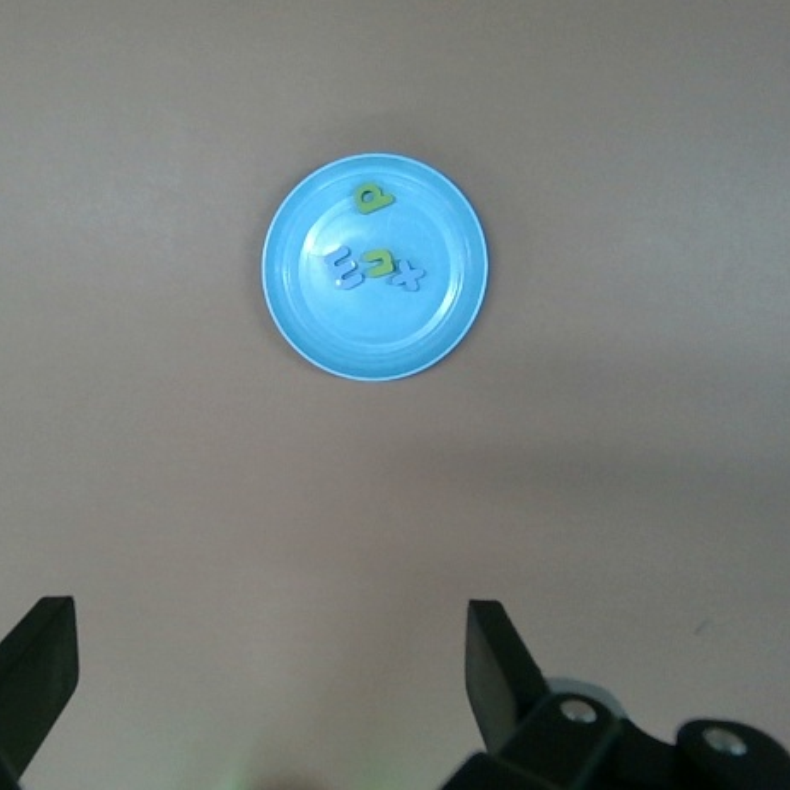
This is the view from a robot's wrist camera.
1. Can the hand, opened 4 in, get around the blue plate located at (372,256)? (yes/no)
No.
